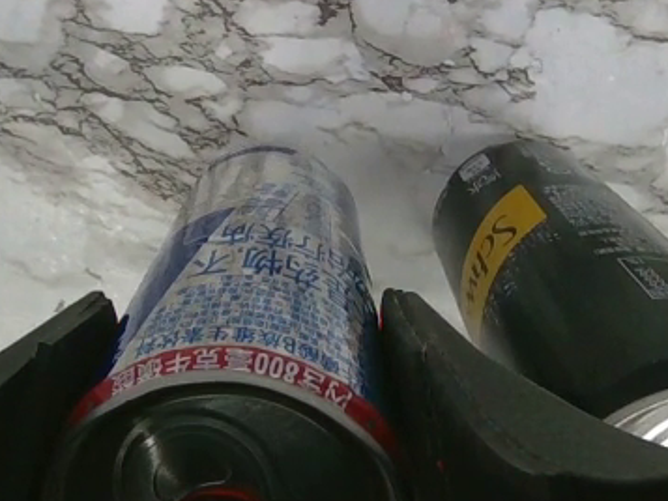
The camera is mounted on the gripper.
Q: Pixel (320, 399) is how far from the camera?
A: Close to 4 in.
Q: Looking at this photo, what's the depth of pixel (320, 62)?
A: Its depth is about 10 in.
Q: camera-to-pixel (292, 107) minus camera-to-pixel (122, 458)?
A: by 6 in
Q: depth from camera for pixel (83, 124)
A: Approximately 10 in.
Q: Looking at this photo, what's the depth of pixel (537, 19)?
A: Roughly 9 in from the viewpoint.
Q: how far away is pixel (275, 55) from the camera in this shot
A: I'd estimate 10 in.
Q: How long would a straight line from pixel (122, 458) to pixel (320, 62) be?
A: approx 7 in
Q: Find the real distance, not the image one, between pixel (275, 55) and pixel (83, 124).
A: Around 3 in.
